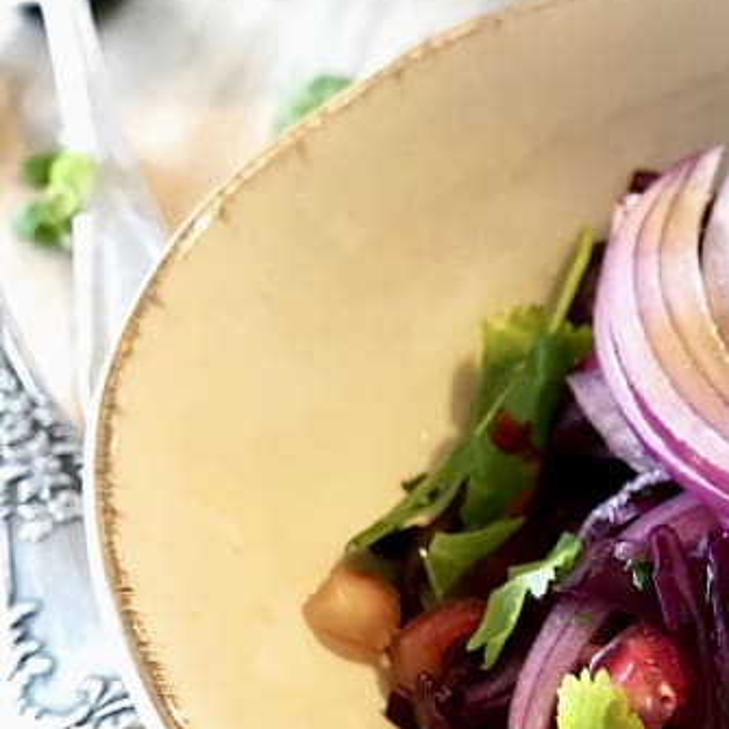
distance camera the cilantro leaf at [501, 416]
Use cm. Seen from the camera, the cilantro leaf at [501, 416] lies at a depth of 22.6 centimetres.
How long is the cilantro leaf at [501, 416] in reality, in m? Measured end to end, the cilantro leaf at [501, 416] is approximately 0.038 metres.
